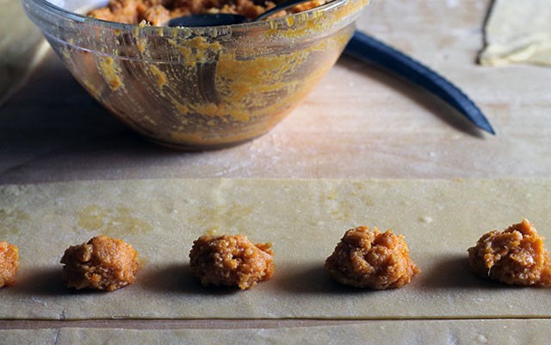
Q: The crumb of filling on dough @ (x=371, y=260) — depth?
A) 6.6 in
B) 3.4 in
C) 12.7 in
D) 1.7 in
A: C) 12.7 in
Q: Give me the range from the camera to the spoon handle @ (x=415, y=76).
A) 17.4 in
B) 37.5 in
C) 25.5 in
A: A) 17.4 in
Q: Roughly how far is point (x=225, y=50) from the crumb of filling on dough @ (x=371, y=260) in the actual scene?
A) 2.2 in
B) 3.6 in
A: B) 3.6 in
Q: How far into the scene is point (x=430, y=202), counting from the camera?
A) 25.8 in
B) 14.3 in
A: B) 14.3 in
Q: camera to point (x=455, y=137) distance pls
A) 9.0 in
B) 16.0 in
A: B) 16.0 in
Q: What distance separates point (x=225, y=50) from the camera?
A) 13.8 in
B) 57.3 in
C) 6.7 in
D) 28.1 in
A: A) 13.8 in
